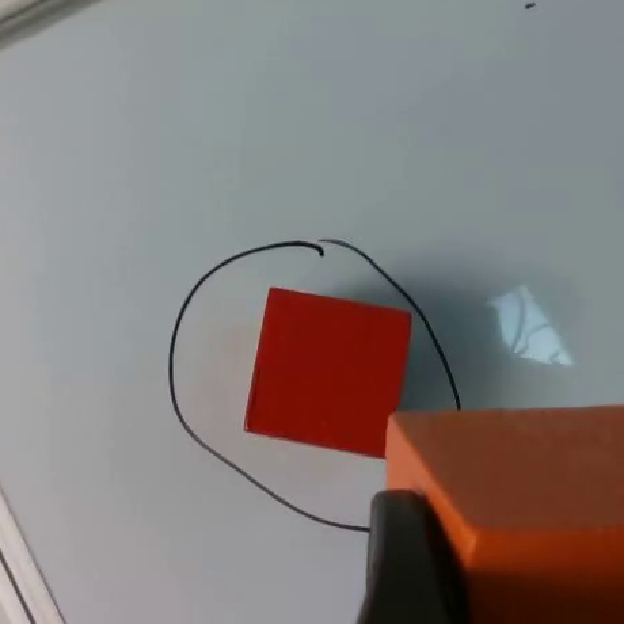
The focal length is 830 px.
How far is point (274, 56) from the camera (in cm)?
35.8
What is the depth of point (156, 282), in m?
0.335
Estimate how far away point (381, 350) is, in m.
0.271
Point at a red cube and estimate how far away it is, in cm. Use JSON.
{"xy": [330, 369], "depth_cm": 27.0}
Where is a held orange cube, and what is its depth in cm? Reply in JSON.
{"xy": [560, 503], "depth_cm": 10.1}
